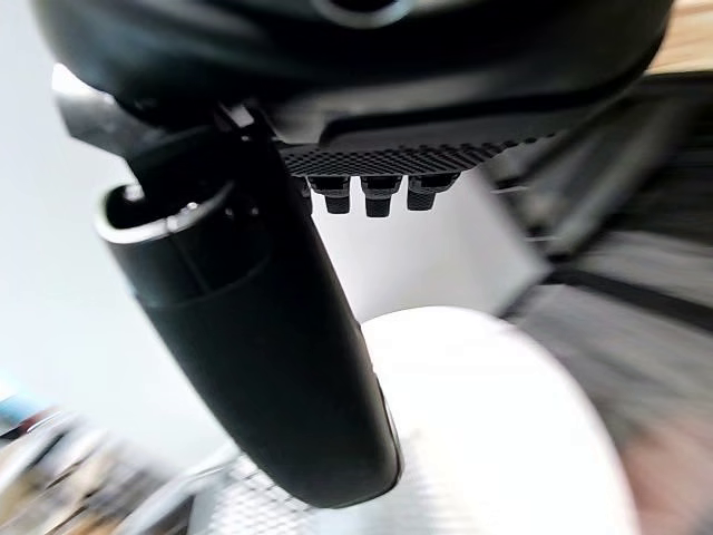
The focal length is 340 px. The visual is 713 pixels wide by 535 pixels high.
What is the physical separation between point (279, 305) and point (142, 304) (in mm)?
23

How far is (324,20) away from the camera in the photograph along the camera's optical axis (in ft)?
0.14

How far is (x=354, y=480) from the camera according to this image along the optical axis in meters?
0.09

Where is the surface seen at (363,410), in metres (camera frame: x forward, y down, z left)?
(0.076, 0.030, -0.002)

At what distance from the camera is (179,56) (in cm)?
4.1

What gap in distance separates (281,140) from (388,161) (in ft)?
0.09

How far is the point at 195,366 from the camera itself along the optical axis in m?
0.06

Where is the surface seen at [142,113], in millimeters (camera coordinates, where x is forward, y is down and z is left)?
(48, -24, 31)

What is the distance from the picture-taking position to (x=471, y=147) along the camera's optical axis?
0.06 m

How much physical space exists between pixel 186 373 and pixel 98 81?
4.9 cm

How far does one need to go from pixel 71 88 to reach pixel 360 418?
3.05 inches

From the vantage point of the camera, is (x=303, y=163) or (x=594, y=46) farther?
(x=303, y=163)

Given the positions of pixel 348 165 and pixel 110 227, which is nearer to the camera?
pixel 110 227

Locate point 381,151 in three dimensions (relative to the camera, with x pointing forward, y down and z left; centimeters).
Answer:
(6.8, -2.6, -0.5)

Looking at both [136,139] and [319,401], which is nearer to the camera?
[136,139]

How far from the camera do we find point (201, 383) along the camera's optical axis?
0.06 meters

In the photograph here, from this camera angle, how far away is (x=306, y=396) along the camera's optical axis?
0.222 feet

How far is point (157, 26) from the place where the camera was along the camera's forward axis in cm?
3.9

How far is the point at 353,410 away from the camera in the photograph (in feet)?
0.24

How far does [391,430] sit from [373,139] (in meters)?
0.08

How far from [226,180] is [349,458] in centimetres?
6.7
